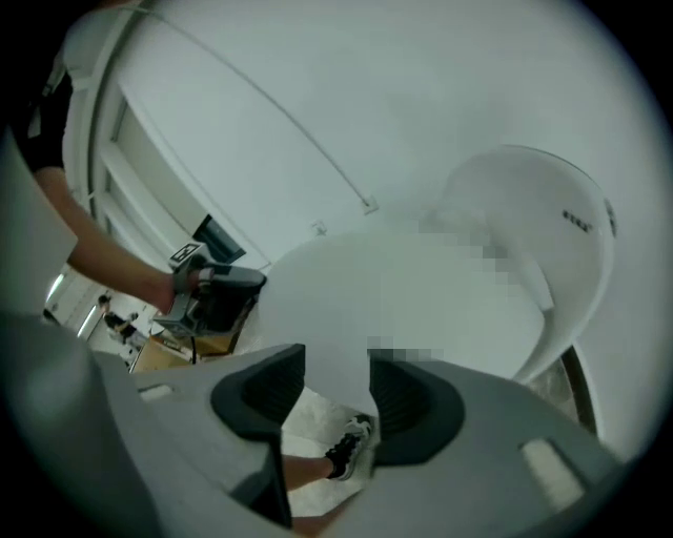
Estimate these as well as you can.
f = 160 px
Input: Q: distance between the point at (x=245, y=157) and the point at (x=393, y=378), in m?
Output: 1.091m
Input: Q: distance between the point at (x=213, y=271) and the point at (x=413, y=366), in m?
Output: 0.256m
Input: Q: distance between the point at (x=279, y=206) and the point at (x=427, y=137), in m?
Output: 0.914m
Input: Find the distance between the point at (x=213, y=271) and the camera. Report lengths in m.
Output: 0.198m
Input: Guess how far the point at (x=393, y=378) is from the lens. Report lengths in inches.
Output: 2.5in
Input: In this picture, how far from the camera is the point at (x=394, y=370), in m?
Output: 0.064m
